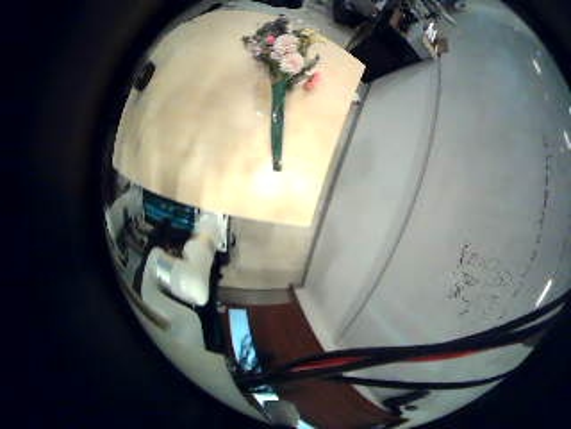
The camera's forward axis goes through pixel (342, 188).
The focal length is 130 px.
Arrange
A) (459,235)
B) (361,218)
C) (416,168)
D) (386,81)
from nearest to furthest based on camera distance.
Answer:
(459,235)
(416,168)
(361,218)
(386,81)

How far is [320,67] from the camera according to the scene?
38.5 cm

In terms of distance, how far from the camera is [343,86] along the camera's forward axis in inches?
17.83

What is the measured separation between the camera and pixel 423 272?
1.628ft

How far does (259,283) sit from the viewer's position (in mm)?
1118

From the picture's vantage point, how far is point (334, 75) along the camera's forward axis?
42.2 cm

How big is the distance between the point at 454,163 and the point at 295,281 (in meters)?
1.847

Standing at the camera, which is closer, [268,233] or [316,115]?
[316,115]

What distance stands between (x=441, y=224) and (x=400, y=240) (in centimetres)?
23.2

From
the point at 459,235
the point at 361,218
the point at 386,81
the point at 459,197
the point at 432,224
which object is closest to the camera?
the point at 459,235

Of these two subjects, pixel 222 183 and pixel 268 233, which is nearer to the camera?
pixel 222 183

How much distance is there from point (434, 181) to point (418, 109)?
50.3 centimetres

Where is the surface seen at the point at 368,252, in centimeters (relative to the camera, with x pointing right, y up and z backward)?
(16.6, -41.0, -80.1)

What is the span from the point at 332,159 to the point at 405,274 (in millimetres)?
1106

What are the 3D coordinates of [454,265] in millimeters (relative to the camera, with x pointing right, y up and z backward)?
(455, -312, -392)

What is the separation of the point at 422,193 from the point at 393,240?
0.295 m

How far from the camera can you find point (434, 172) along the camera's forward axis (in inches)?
22.95

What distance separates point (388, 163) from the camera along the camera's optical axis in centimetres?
84.9

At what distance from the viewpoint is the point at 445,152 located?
54.9cm

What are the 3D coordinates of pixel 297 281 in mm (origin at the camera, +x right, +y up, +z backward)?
(-549, -1116, -1365)

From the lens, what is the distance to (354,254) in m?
0.892

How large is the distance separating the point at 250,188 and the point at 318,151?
0.267 m

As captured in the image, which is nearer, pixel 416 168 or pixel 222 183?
pixel 222 183
